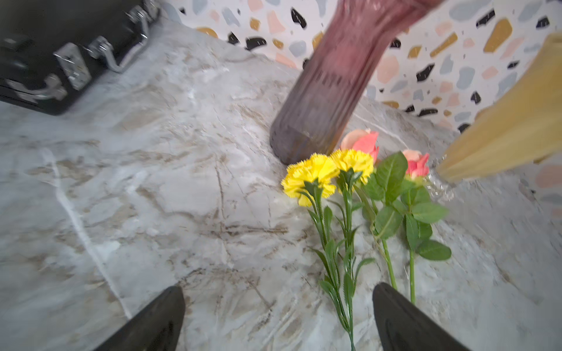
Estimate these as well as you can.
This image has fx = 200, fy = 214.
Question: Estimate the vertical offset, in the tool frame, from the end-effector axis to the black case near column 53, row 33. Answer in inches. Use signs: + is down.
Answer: -5.0

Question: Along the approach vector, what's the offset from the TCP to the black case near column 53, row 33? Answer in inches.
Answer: 7.8

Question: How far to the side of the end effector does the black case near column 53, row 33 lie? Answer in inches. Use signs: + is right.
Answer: -9.6

